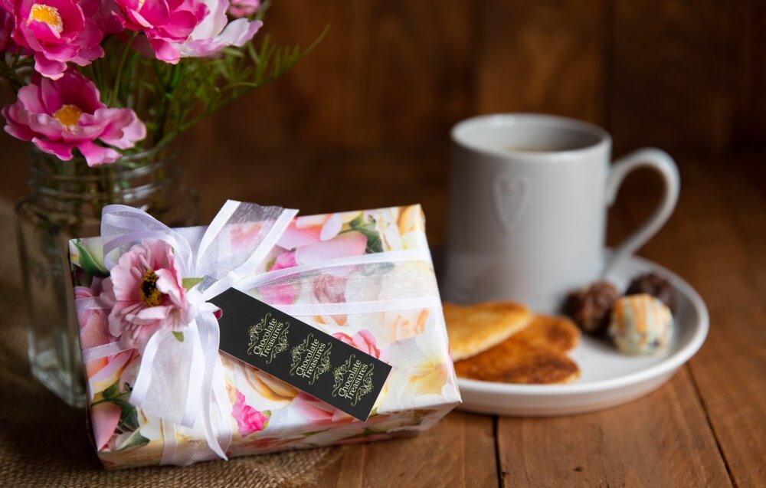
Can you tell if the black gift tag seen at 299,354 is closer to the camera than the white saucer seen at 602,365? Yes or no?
yes

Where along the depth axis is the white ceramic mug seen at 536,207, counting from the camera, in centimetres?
69.4 cm, roughly.

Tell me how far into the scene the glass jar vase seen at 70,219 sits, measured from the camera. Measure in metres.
Maybe 0.606 m.

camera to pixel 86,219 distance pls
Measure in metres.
Looks like 0.605 m.

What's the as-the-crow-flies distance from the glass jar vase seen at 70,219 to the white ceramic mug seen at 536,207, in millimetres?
Close to 250 mm.

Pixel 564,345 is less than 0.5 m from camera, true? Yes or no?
no

